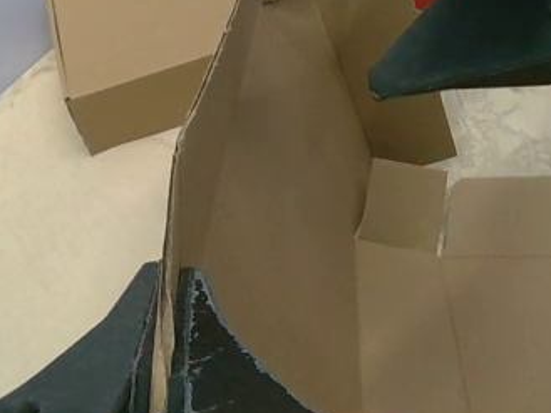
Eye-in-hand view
What's the distance to the point at [134, 392] from the camera position? (in cm) Round it.
Answer:
8 cm.
Is the point at [364, 310] nearer to the camera than the point at [250, 390], or the other way round?
Answer:
The point at [250, 390].
Compute the depth of the point at [52, 56] in camera coordinates. (in cm) Round it.
Answer:
65 cm.
Tell me: the point at [503, 229] or the point at [47, 392], which is nearer the camera?
Answer:
The point at [47, 392].
How far do you reckon the point at [52, 56] is from the point at [364, 310]? (in cm) Round it.
Answer:
43 cm.
Depth to the point at [422, 241], please. (in cm) Round it.
Answer:
45 cm.
I need the actual distance from the point at [422, 241] to the point at [134, 392], not the on-screen one. (in cm) Round it.
Answer:
39 cm.
